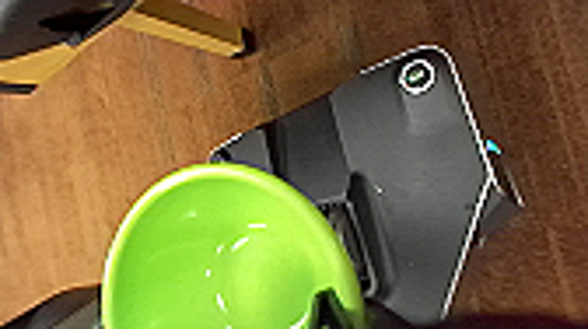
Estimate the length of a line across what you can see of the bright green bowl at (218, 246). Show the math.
Physical size ≈ 10.6 cm
Opposite edges: (113, 246), (341, 246)
Size in pixels = 341 - 113 = 228 px
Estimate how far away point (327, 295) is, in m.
0.129
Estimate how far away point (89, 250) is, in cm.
193.2
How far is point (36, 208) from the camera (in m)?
2.381
